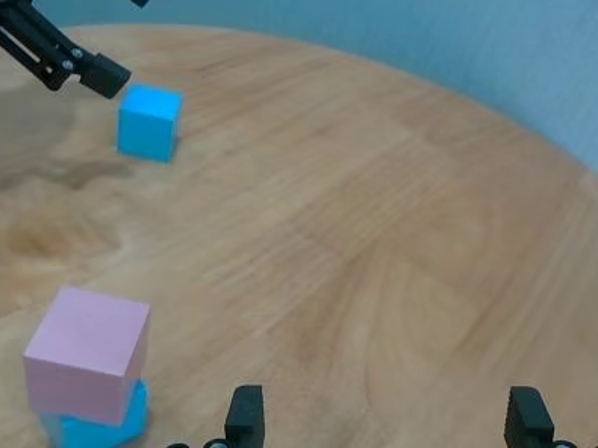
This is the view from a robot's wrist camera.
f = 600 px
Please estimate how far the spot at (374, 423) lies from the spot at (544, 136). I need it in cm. Best guess: 36 centimeters.
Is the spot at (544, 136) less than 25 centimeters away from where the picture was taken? No
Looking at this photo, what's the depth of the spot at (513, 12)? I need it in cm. Somewhere near 52 centimeters.
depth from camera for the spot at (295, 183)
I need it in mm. Roughly 381 millimeters from the viewpoint.
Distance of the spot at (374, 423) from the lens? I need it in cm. Close to 26 centimeters.
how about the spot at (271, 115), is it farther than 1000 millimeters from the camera No
